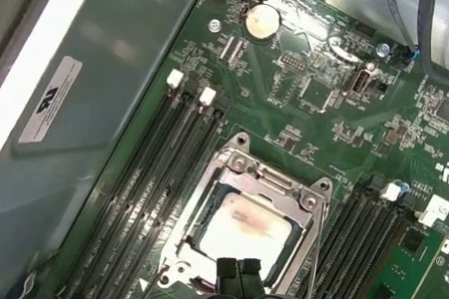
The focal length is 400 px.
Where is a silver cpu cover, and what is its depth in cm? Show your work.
Pixel: (248, 211)
Endpoints: (189, 202), (302, 265)
Span in the image = √((302 - 189)² + (265 - 202)²) = 129 px
Actual span ≈ 7.5 cm
Distance from the camera = focal length · actual span / span in the image = 400 · 7.5 / 129 = 23.3 cm
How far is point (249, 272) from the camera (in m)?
0.14
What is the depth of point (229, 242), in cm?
22.5
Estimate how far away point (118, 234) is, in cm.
23.1
